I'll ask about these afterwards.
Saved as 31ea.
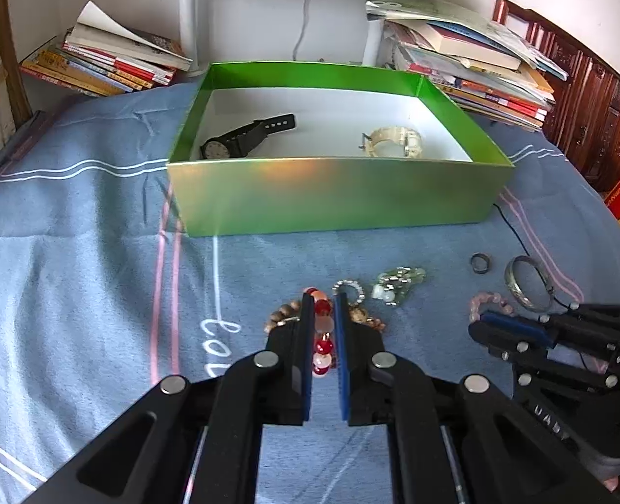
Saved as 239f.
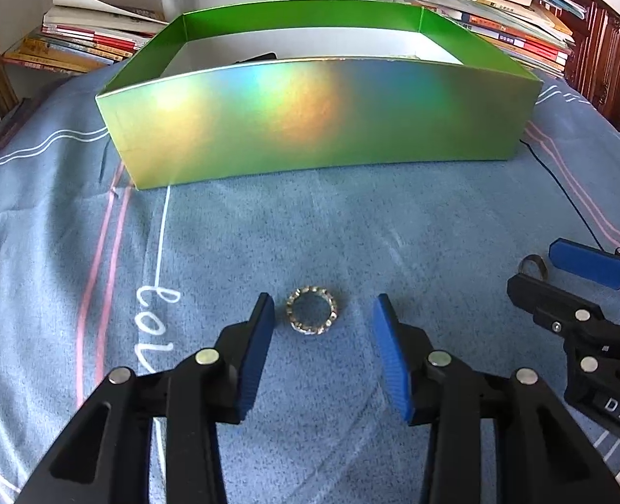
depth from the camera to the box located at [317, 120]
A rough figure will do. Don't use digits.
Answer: one hundred forty-nine millimetres
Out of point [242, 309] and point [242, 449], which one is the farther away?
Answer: point [242, 309]
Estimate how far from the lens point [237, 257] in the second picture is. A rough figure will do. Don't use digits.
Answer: one hundred forty-seven millimetres
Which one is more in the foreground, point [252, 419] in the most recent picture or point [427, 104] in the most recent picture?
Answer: point [252, 419] in the most recent picture
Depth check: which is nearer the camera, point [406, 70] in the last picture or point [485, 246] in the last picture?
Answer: point [406, 70] in the last picture
